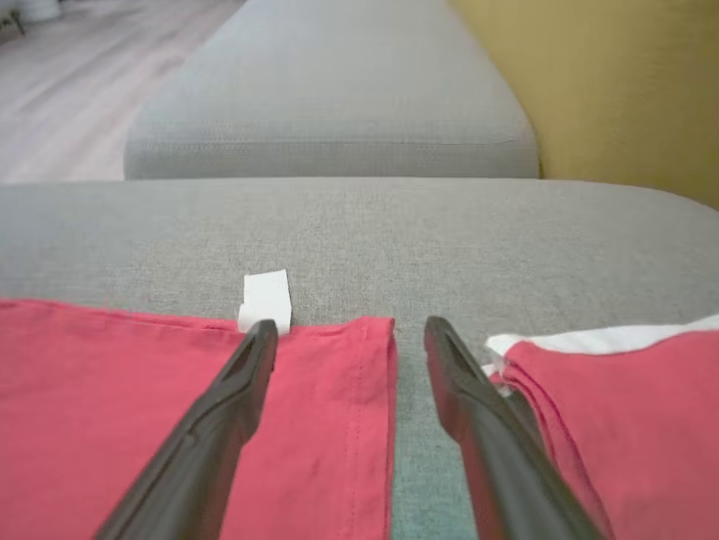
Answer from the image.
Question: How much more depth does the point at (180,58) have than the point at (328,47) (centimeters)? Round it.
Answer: about 115 centimetres

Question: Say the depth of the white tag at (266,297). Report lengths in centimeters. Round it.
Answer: about 21 centimetres

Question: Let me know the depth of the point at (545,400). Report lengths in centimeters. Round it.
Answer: about 13 centimetres

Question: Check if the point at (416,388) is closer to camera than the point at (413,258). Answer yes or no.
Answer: yes

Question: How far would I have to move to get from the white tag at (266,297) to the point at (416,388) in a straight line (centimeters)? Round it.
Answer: about 10 centimetres

